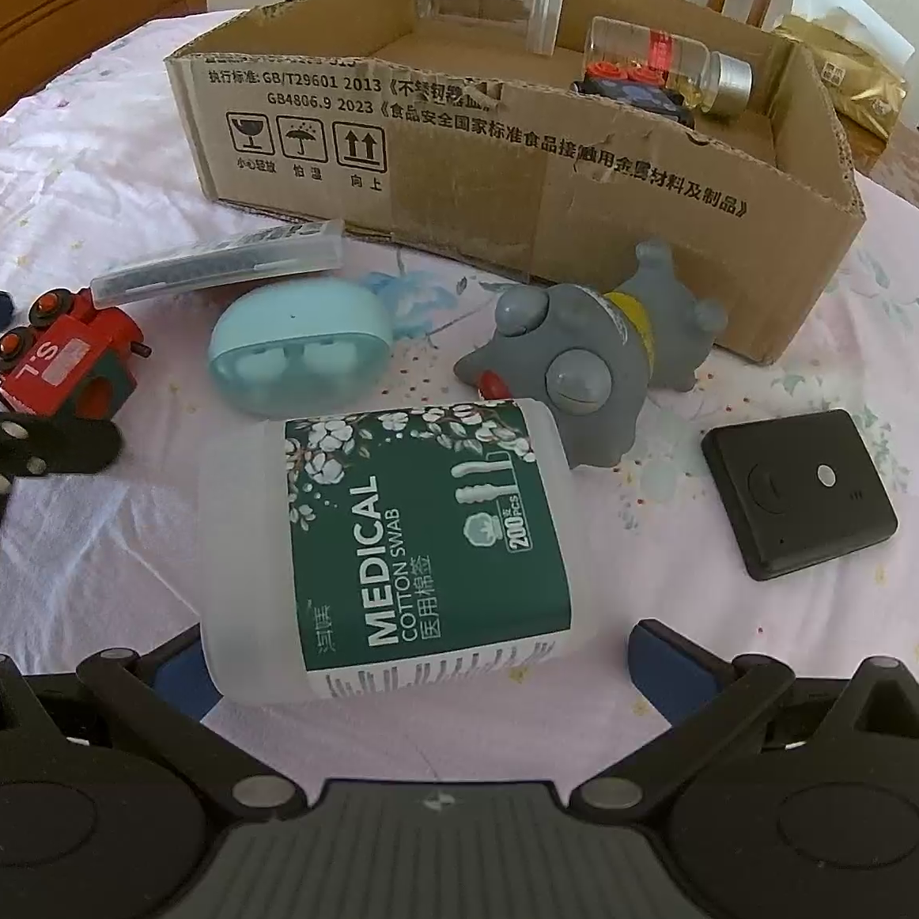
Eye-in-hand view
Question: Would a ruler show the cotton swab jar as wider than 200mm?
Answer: No.

